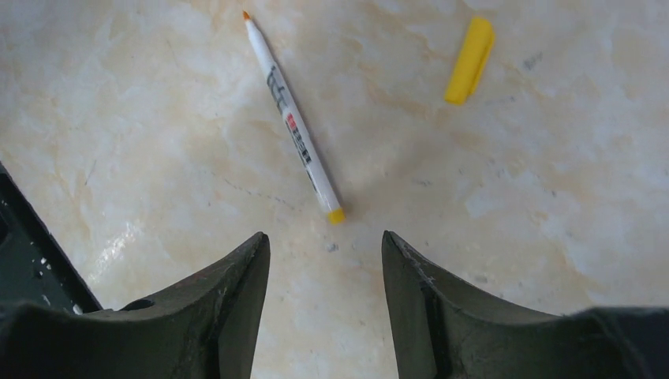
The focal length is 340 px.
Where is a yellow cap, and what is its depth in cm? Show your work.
Position in the image: (480, 39)
Edge pixels: (456, 104), (486, 20)
Apparent size = √((486 - 456)² + (104 - 20)²) = 89 px
Real size ≈ 4.2 cm
Depth = focal length × real size / apparent size = 340 × 4.2 / 89 = 16.0 cm
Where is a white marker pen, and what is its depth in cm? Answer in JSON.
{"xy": [277, 86], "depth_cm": 19.4}
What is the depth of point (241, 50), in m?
0.207
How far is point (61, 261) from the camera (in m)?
0.252
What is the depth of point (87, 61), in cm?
23.3
